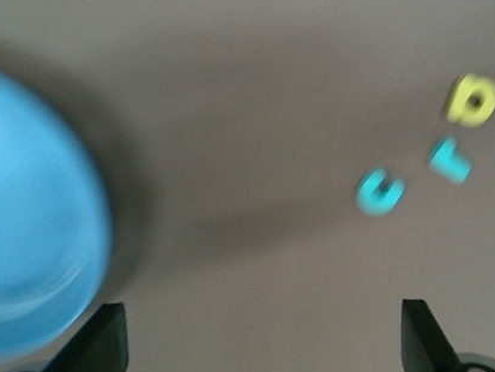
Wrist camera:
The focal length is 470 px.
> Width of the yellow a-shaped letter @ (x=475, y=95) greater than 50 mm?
No
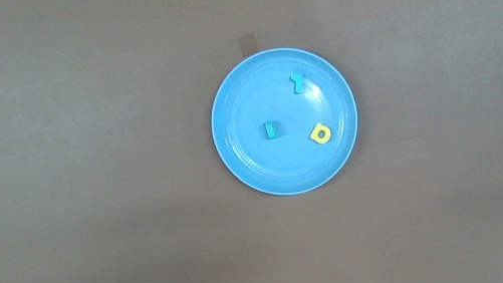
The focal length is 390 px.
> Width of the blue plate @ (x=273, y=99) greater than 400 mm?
No
